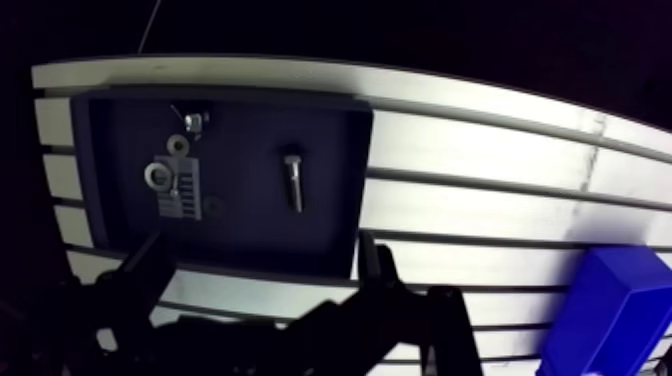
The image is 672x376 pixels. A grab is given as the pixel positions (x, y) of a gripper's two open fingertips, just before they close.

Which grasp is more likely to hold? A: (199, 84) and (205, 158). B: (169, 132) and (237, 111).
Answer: B

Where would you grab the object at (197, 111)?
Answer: [[180, 127], [224, 118]]

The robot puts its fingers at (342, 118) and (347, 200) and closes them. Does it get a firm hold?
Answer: No

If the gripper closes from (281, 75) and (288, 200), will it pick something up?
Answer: No

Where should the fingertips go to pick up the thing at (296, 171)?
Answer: [[290, 138], [298, 217]]

